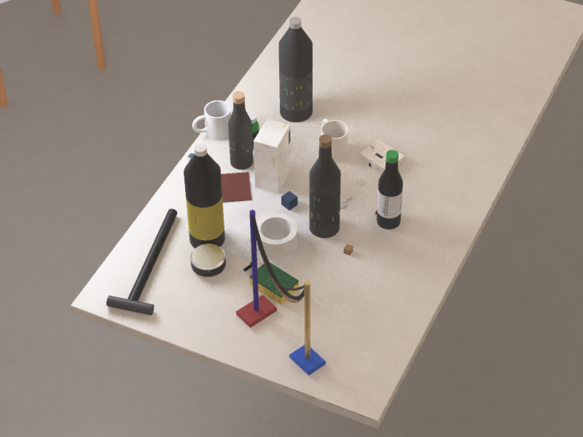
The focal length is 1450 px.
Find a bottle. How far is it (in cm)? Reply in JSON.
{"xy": [390, 194], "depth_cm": 350.3}
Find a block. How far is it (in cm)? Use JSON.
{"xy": [289, 200], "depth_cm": 362.4}
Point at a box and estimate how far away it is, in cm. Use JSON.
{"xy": [378, 156], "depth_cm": 373.7}
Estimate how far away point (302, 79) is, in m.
3.76
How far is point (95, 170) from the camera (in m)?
4.83
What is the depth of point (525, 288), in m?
4.46
